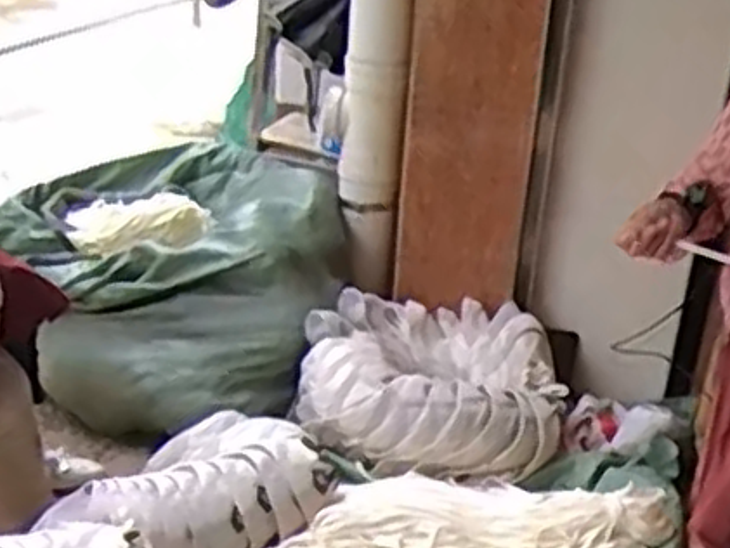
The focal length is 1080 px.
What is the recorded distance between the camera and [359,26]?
1876 millimetres

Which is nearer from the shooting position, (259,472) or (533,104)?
(259,472)

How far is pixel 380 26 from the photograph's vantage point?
73.12 inches

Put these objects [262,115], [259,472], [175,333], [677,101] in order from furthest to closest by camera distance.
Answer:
[262,115]
[175,333]
[677,101]
[259,472]

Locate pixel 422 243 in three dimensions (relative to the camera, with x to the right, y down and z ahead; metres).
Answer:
(0.107, -0.054, 2.004)

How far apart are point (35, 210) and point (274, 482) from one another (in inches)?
37.67

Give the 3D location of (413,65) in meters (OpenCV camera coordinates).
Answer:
(0.082, -0.340, 1.814)

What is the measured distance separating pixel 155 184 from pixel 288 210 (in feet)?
1.295

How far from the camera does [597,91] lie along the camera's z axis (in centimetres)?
175.3

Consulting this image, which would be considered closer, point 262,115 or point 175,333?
point 175,333

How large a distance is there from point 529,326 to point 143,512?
726 mm

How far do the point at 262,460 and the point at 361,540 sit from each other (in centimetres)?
18.4

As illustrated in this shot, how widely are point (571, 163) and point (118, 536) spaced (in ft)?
3.256

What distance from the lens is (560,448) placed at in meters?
1.704

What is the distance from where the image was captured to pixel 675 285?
1.839 metres

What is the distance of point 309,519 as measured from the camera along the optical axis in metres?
1.558

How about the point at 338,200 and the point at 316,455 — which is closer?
the point at 316,455

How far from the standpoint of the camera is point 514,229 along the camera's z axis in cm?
191.5

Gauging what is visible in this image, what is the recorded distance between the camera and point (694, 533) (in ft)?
4.874

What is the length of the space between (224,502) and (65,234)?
0.800m

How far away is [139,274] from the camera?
6.440 ft

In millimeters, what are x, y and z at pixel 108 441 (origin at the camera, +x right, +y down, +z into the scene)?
(-476, 313, 2019)

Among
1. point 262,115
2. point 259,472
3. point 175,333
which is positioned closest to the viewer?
point 259,472
